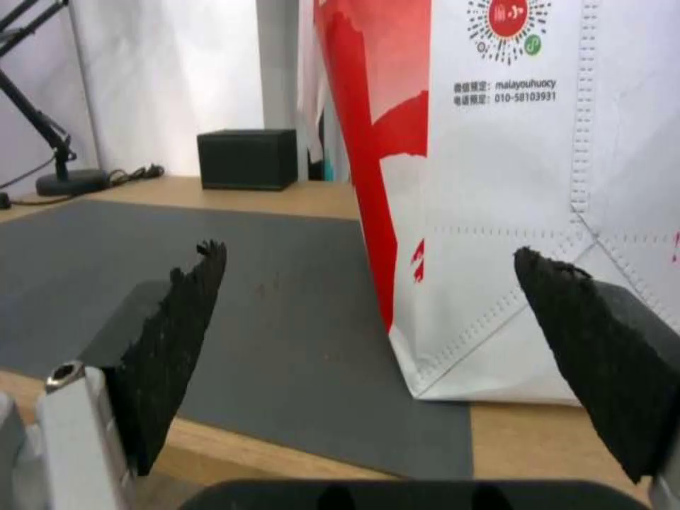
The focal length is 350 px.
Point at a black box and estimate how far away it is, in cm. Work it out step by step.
Location: (241, 158)
Edges: (199, 159), (296, 159)
Size in the image = 296 - 199 = 97 px
True size ≈ 22.7 cm
Distance = focal length * true size / size in the image = 350 * 22.7 / 97 = 81.9 cm
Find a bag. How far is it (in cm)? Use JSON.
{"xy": [508, 125], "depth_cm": 21.4}
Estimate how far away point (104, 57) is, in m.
0.943
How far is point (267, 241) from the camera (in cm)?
56.5
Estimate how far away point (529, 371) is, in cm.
24.4
